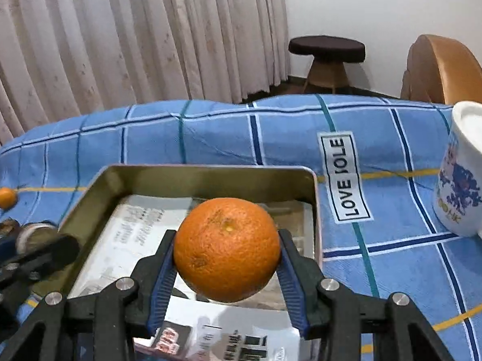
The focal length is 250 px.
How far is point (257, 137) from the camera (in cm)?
23.6
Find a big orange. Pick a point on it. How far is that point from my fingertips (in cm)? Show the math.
Where the fingertips would meet: pixel (226, 240), depth: about 12.9 cm
Big orange: pixel (227, 246), depth: about 9.2 cm
Ahead = object depth - fingertip depth = 9.2 - 12.9 = -3.7 cm
Right of the fingertips: about 0.0 cm
Down from the fingertips: about -0.8 cm
Distance = sqrt(ahead^2 + right^2 + down^2) = sqrt((-3.7)^2 + 0.0^2 + (-0.8)^2) = 3.8 cm
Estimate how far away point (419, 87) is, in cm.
103.5
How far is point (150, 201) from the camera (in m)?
0.247
